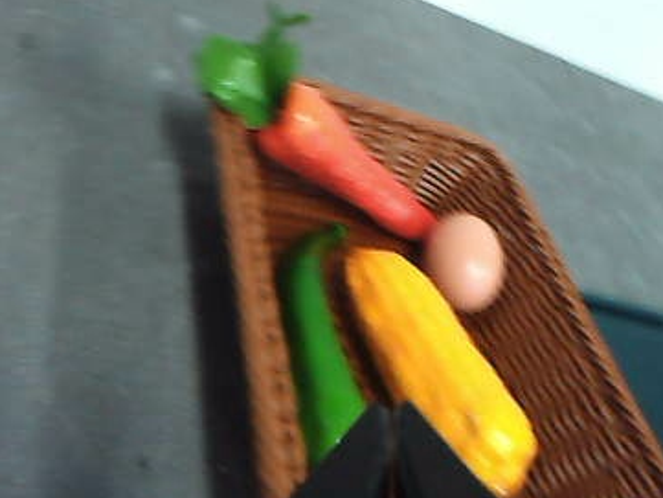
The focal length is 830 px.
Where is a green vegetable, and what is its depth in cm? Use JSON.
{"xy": [316, 355], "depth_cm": 34.5}
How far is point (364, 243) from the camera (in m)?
0.472
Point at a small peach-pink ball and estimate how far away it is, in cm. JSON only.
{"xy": [463, 261], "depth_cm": 44.3}
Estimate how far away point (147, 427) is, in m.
0.334
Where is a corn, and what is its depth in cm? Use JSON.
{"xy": [443, 372], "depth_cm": 35.8}
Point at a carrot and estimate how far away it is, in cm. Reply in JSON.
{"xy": [342, 158], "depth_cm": 43.1}
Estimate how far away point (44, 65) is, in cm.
46.2
